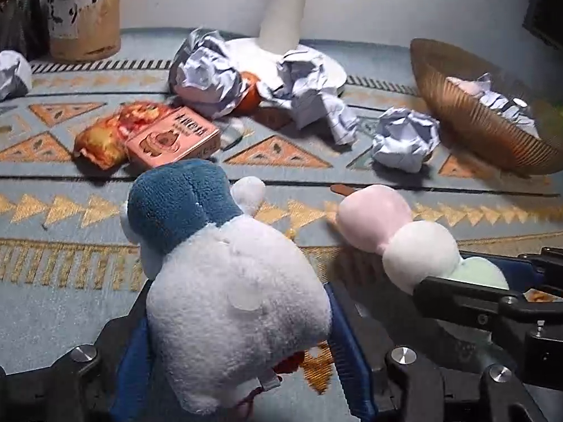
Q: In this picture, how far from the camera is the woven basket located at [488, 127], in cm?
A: about 26.1 centimeters
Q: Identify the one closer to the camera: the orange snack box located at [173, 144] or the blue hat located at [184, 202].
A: the blue hat
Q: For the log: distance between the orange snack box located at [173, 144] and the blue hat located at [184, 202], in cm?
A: about 13.7 centimeters
